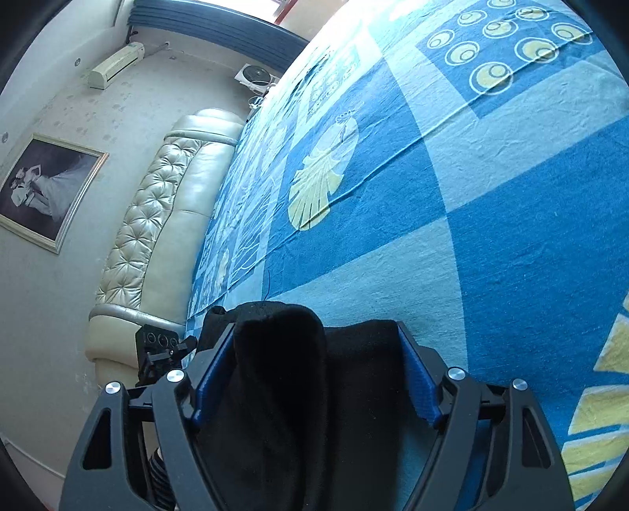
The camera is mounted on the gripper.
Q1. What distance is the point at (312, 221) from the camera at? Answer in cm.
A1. Roughly 21.8 cm from the viewpoint.

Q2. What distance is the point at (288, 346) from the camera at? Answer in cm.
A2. Roughly 11.1 cm from the viewpoint.

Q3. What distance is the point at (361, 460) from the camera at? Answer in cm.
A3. Roughly 8.6 cm from the viewpoint.

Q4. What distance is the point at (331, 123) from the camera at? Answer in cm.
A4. Roughly 25.4 cm from the viewpoint.

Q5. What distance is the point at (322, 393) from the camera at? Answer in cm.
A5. Roughly 10.5 cm from the viewpoint.

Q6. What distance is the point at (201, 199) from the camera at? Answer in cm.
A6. Roughly 121.8 cm from the viewpoint.

